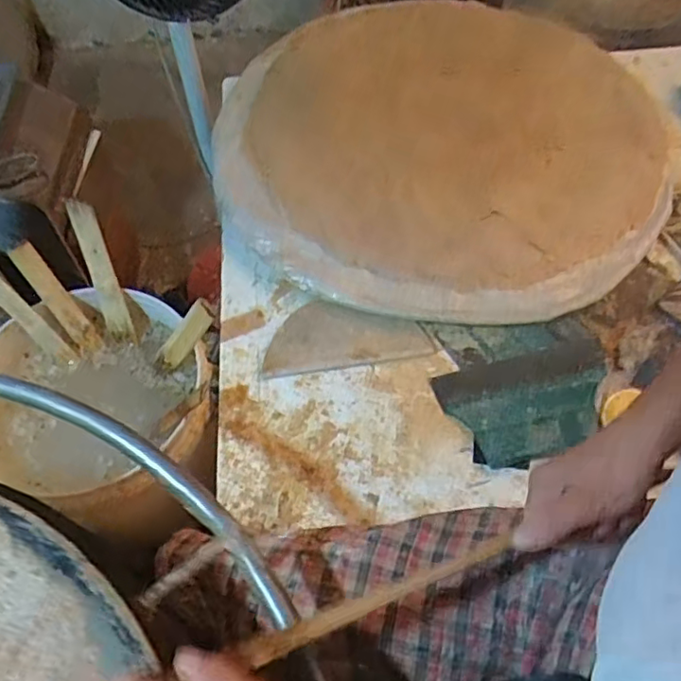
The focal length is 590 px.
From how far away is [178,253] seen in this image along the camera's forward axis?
5.688ft

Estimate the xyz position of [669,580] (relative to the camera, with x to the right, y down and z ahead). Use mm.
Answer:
(155, 113, 275)

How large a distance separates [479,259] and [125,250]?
48.91 inches

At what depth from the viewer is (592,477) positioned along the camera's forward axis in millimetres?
404

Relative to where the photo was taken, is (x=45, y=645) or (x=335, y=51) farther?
(x=335, y=51)

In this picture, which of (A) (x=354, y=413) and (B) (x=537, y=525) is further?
(A) (x=354, y=413)

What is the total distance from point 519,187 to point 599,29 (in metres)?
1.00

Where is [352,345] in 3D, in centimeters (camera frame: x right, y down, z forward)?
(1.5, 0.7, 74.5)

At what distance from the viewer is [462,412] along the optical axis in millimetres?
692

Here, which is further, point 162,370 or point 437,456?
point 162,370

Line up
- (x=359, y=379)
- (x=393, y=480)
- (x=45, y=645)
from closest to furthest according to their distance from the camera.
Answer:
1. (x=45, y=645)
2. (x=393, y=480)
3. (x=359, y=379)

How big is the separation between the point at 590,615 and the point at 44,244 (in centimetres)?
105.6

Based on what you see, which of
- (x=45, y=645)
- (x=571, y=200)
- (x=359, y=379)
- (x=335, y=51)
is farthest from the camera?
(x=335, y=51)

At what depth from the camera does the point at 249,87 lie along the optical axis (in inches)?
40.09

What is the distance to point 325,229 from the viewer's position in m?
0.87

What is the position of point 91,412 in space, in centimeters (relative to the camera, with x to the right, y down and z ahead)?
(-21.3, 6.2, 50.8)

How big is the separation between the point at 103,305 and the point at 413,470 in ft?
1.50

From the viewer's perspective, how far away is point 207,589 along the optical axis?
56.8cm

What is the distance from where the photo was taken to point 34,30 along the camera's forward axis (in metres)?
2.22

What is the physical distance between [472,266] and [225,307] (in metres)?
0.33

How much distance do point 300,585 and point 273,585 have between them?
67 millimetres

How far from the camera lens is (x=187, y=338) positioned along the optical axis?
0.72 m

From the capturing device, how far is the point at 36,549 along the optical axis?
0.44 m
